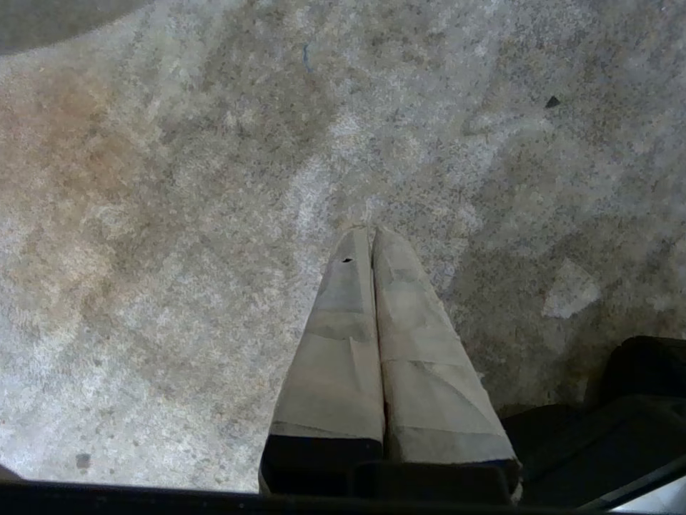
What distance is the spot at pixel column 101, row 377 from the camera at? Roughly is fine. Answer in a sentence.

The spot at pixel column 101, row 377 is at a depth of 53 cm.

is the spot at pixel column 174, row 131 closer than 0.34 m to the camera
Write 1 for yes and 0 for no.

0

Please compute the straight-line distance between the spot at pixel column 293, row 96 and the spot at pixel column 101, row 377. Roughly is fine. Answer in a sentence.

The distance separating the spot at pixel column 293, row 96 and the spot at pixel column 101, row 377 is roughly 39 cm.

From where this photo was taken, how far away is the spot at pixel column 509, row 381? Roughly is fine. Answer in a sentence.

The distance between the lens and the spot at pixel column 509, row 381 is 53 cm.

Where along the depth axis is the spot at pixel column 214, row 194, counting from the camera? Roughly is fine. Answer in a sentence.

From the viewpoint of this photo, the spot at pixel column 214, row 194 is 49 cm away.

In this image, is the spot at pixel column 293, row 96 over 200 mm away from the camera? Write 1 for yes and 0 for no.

1

